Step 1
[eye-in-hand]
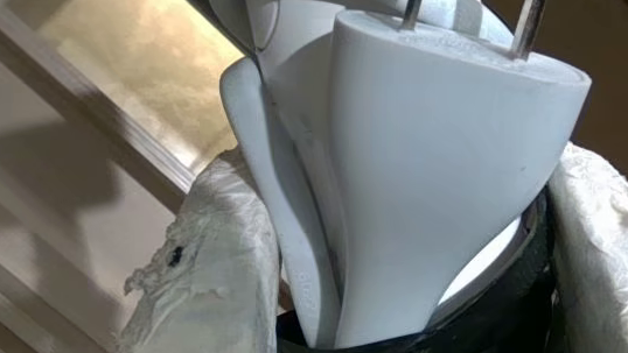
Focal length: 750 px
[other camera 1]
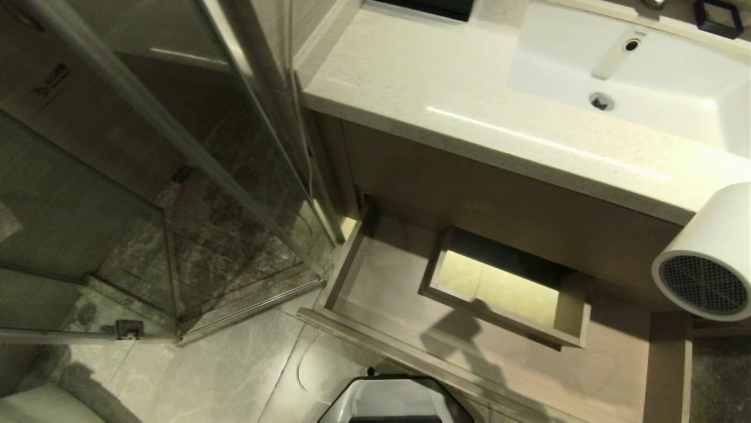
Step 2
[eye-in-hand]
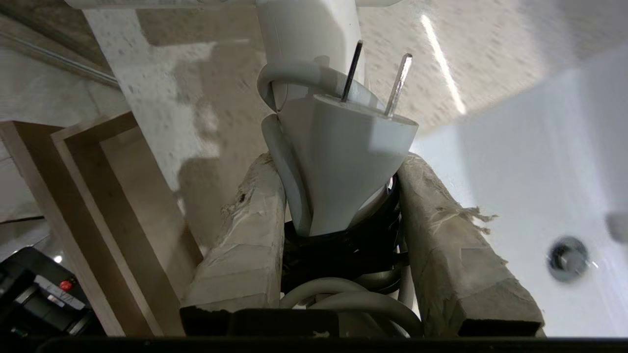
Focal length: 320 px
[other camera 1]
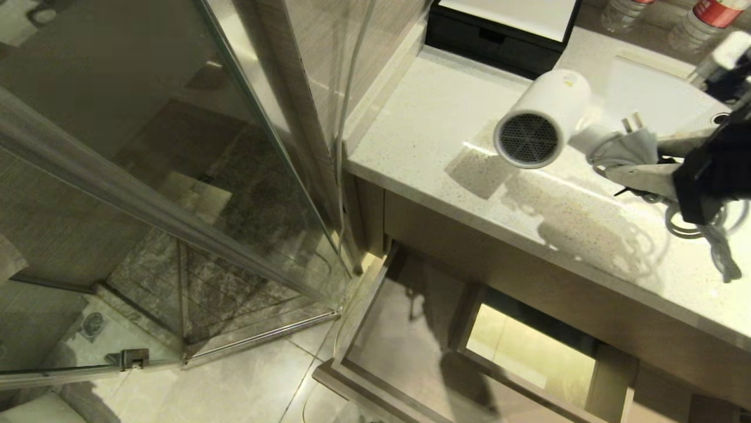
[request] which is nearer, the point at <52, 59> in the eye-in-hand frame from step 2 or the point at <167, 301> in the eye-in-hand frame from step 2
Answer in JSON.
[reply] {"result": "point at <167, 301> in the eye-in-hand frame from step 2"}
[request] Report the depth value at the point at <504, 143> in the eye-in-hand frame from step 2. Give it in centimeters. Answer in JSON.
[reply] {"result_cm": 35.4}
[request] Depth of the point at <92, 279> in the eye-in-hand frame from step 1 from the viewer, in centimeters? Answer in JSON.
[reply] {"result_cm": 70.2}
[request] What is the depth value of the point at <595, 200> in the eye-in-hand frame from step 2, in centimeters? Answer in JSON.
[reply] {"result_cm": 36.8}
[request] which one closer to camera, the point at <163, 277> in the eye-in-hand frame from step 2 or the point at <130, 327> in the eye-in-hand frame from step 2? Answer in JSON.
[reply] {"result": "point at <130, 327> in the eye-in-hand frame from step 2"}
